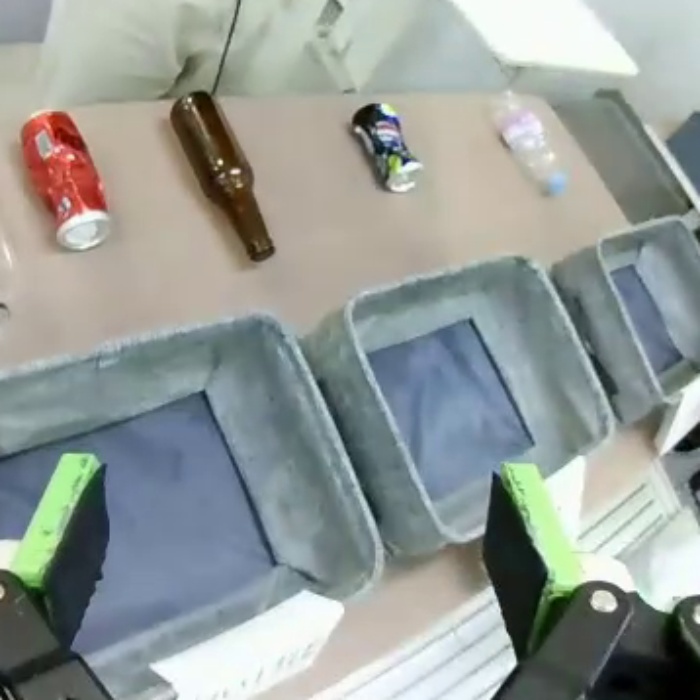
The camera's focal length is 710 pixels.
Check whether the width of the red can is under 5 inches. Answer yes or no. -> Yes.
